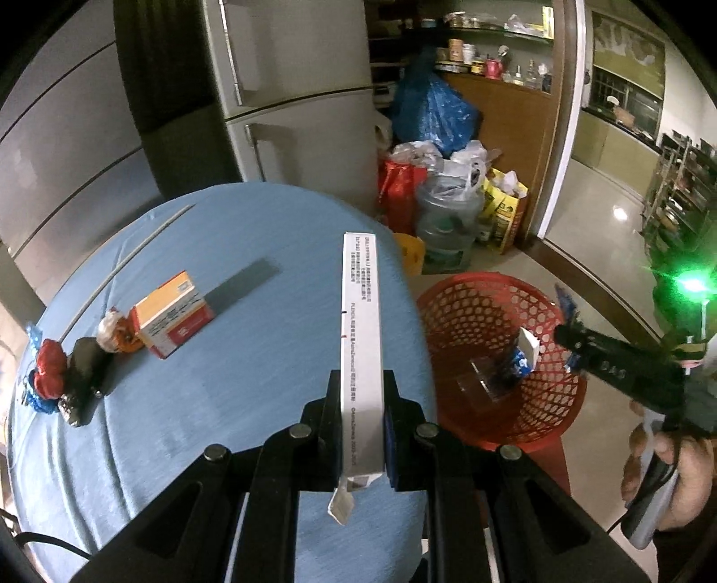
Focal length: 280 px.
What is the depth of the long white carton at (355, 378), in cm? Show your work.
Real span ≈ 1.6 cm
Endpoints: (339, 378), (383, 380)
Span in pixels = √((383 - 339)² + (380 - 378)²) = 44 px
Depth = focal length · real span / span in pixels = 280 · 1.6 / 44 = 10.2 cm
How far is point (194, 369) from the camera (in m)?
0.233
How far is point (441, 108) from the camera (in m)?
0.954
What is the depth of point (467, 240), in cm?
97.9
